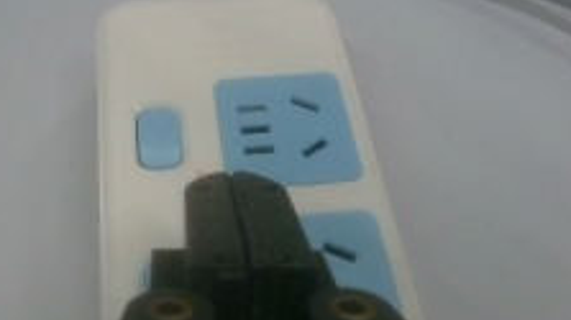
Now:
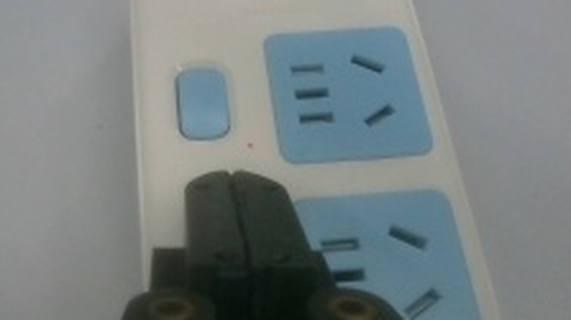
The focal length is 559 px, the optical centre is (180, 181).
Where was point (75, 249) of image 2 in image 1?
[45, 276]
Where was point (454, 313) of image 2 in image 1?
hidden
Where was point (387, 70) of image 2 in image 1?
[322, 109]
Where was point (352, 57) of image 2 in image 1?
[291, 98]
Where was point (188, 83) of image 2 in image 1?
[146, 121]
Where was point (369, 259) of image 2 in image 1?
hidden
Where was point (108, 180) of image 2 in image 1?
[78, 213]
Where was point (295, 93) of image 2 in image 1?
[241, 129]
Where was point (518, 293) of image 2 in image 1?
[455, 312]
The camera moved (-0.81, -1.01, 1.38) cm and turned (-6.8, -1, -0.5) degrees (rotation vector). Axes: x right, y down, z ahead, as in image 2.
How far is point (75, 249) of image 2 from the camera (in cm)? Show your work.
In image 1: (45, 276)
Lens distortion: small
Corrected for the turn = (45, 276) rotated by (6.8, 1, 0.5) degrees = (56, 207)
Parallax in y = 207 - 249 = -42 px
Pixels from centre = 207 - 181 = 26 px
Depth = (focal length × move down - pixels from centre × move ahead) / parallax = (559 × (-1.01) - 26 × 1.38) / (-42) = (-564.59 - 35.88) / (-42) = -600.47 / (-42) = 14.3 cm
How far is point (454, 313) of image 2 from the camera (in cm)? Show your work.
In image 1: hidden, so can't triangulate
Estimated depth ≈ 10.9 cm
